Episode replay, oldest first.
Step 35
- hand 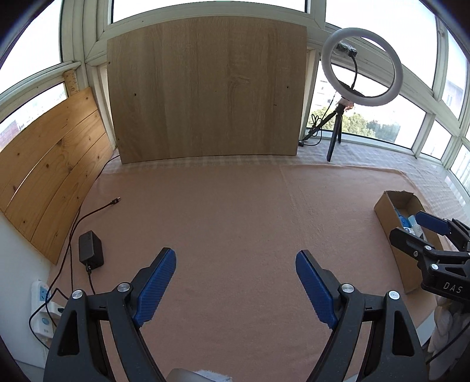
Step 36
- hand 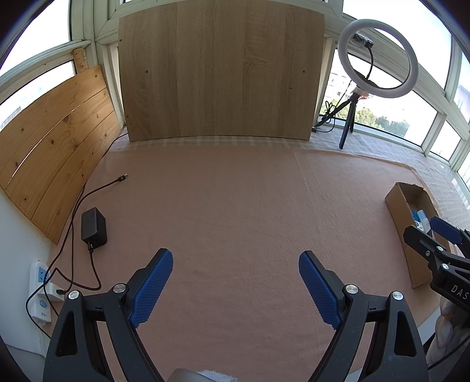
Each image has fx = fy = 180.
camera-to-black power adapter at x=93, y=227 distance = 25 cm.
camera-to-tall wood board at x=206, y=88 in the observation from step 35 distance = 39 cm.
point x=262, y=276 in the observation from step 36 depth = 25 cm.
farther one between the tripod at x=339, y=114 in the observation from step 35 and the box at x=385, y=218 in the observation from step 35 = The tripod.
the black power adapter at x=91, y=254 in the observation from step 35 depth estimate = 24 cm.
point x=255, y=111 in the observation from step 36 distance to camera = 44 cm.
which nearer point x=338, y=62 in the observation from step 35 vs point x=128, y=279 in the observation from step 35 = Point x=128, y=279 in the observation from step 35.
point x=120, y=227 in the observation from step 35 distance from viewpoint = 33 cm.
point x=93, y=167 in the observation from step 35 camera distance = 42 cm.
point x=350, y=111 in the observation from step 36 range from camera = 45 cm.
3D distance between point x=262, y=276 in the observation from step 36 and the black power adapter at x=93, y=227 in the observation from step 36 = 30 cm.
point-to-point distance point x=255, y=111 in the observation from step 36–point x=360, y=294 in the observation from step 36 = 48 cm.
